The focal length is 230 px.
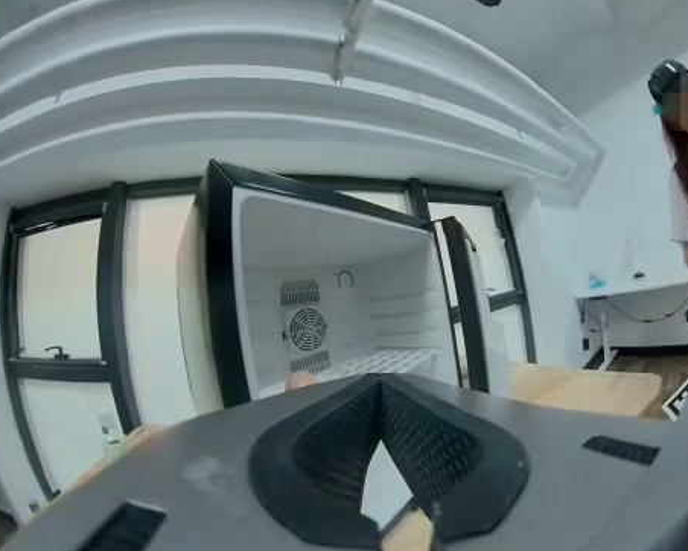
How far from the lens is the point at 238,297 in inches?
6.90

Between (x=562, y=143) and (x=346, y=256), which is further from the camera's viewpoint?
(x=562, y=143)

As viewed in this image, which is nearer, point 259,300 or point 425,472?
point 425,472

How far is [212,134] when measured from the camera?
794mm

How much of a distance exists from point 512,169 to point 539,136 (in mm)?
323

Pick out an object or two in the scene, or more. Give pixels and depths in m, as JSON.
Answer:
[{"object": "fridge", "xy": [323, 302], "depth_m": 0.485}]

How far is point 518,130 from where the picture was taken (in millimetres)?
1070

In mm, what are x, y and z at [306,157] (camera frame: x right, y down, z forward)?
(-186, -556, 1015)

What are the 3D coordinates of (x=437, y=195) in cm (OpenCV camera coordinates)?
(60.6, -52.5, 137.0)

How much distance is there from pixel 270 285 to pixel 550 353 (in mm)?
2023

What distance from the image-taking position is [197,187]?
1.008 metres

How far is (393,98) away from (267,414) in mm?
1256

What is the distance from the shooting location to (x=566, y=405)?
361mm

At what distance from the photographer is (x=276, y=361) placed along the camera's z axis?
39.3 centimetres

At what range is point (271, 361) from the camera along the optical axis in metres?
0.387

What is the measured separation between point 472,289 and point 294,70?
3.355 feet

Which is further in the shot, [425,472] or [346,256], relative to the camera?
[346,256]

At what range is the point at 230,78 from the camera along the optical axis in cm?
70.7
